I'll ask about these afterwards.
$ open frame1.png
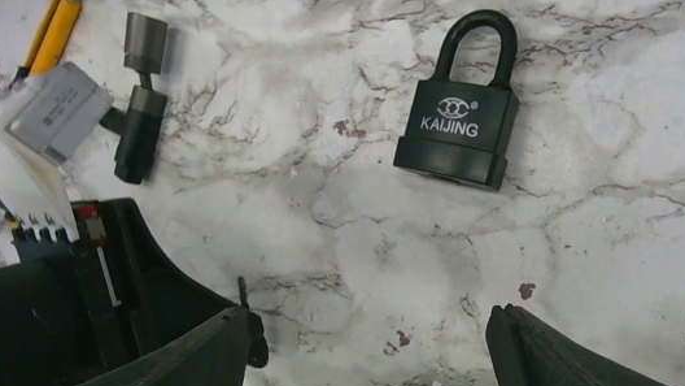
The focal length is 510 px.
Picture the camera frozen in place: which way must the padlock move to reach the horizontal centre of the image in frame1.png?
Left
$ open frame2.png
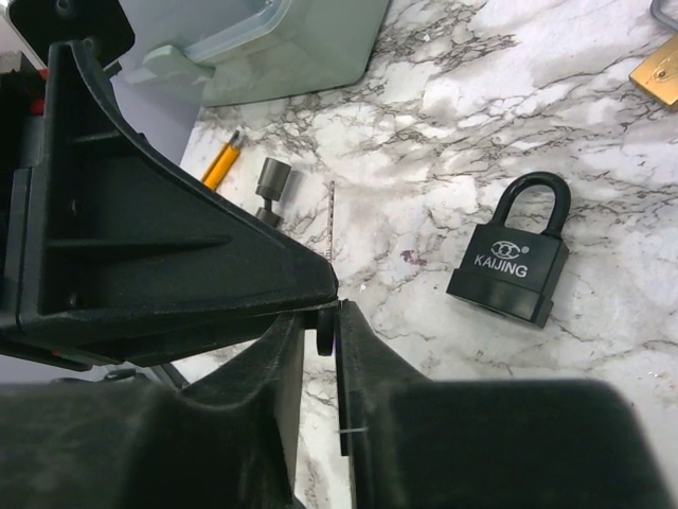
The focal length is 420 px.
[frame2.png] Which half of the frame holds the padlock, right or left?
Right
